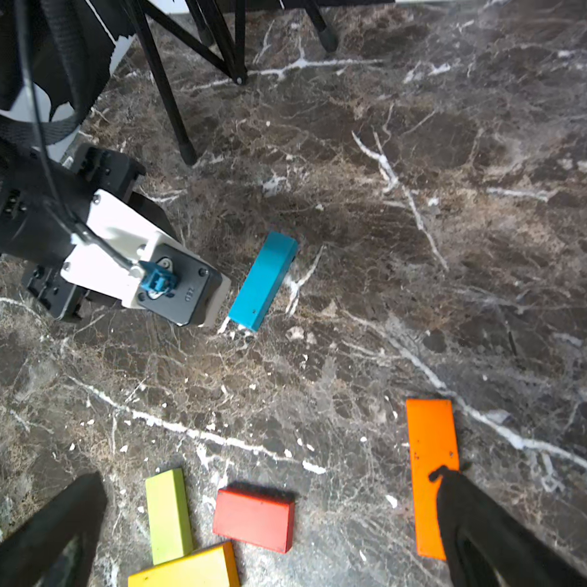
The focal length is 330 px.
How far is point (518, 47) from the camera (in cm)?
30.5
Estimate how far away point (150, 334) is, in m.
0.357
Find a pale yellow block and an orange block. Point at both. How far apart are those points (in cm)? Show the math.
Pale yellow block: pixel (169, 513), depth ≈ 27.2 cm
Orange block: pixel (431, 458), depth ≈ 21.9 cm
Offset across the image ≈ 20.1 cm
Depth offset = 27.2 - 21.9 = 5.3 cm
Total distance = sqrt(offset across the image^2 + depth offset^2) = sqrt(20.1^2 + 5.3^2) = 20.8 cm
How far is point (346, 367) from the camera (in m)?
0.272
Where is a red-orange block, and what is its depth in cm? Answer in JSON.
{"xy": [254, 518], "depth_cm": 24.7}
